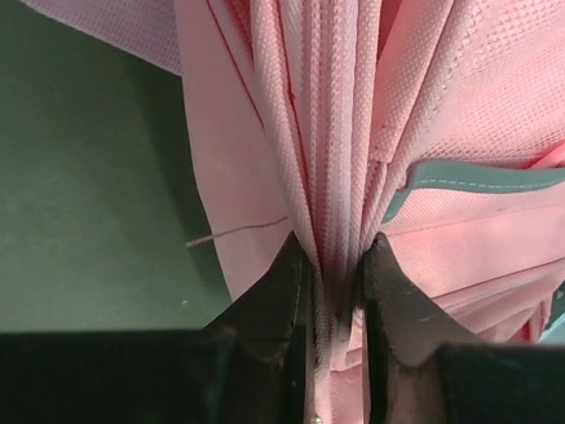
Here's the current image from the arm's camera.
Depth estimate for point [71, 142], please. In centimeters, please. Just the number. 18.4
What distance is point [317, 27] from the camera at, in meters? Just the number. 0.098
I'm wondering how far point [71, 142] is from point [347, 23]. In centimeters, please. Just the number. 12.3
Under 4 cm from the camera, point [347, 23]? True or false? False.
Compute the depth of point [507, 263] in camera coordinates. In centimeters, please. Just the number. 22.1
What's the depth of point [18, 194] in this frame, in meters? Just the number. 0.182
